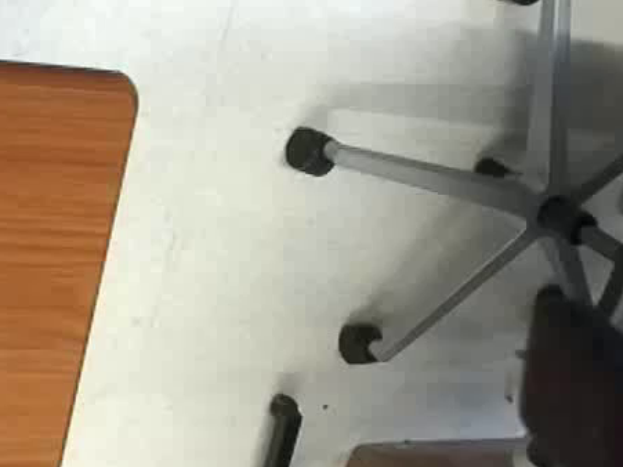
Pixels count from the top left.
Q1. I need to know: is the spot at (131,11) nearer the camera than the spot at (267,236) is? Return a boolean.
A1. True

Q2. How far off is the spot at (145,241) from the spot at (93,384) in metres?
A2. 0.25

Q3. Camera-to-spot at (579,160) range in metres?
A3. 1.73

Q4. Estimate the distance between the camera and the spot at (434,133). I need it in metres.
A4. 1.60

